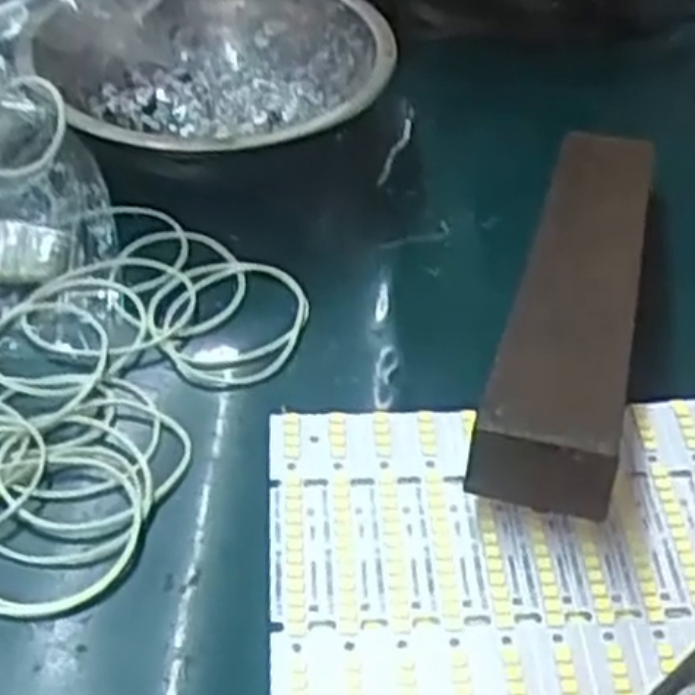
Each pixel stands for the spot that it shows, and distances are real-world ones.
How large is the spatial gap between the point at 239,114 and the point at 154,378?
0.12m

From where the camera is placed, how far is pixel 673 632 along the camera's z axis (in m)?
0.22

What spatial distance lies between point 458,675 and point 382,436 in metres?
0.07

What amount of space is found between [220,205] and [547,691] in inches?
8.05

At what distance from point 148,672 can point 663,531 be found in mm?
123

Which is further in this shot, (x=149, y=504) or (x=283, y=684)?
(x=149, y=504)

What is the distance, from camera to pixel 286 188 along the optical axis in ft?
1.21

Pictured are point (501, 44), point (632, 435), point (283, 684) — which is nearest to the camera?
point (283, 684)

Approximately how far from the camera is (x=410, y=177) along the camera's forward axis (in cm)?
39.1

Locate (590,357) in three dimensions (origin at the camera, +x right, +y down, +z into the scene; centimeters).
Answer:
(6.0, 0.3, 26.0)

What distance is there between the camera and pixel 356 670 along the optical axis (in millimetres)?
215

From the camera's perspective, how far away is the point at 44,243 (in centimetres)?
33.9

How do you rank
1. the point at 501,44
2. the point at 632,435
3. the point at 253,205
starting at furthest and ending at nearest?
the point at 501,44 → the point at 253,205 → the point at 632,435

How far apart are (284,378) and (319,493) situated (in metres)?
0.07

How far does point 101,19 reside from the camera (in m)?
0.38

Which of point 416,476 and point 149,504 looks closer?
point 416,476

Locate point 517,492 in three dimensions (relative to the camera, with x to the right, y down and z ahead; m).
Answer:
(0.037, 0.032, 0.233)

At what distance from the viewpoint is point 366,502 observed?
0.24 meters

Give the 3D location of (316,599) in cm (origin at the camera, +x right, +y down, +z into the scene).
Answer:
(-0.7, 5.4, 22.6)

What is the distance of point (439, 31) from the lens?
0.45 meters

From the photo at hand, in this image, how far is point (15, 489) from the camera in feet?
0.92

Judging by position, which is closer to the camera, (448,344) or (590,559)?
(590,559)

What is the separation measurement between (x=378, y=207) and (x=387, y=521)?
157 millimetres
